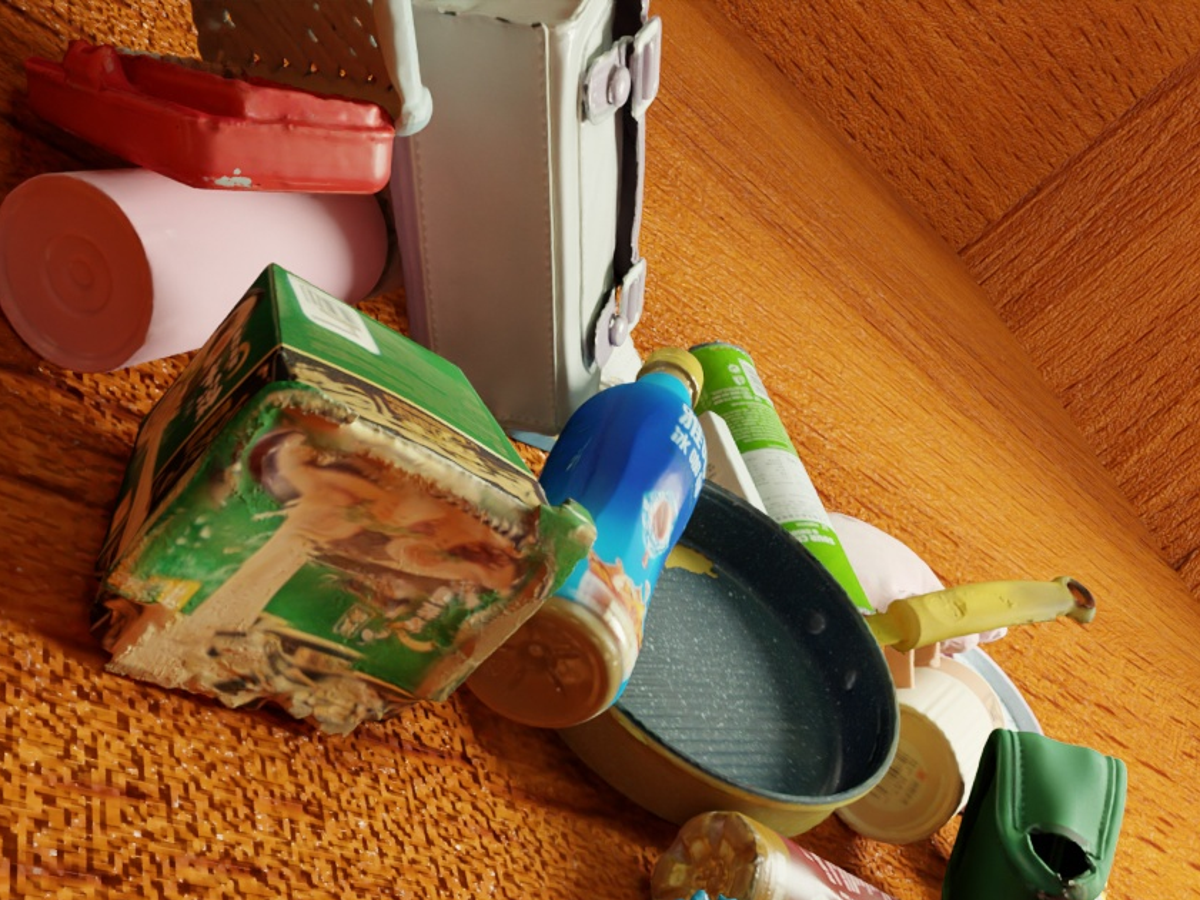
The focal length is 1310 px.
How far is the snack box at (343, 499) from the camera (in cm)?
41.8
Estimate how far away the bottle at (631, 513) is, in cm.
53.2
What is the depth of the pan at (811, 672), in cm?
64.0
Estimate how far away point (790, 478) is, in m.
0.764
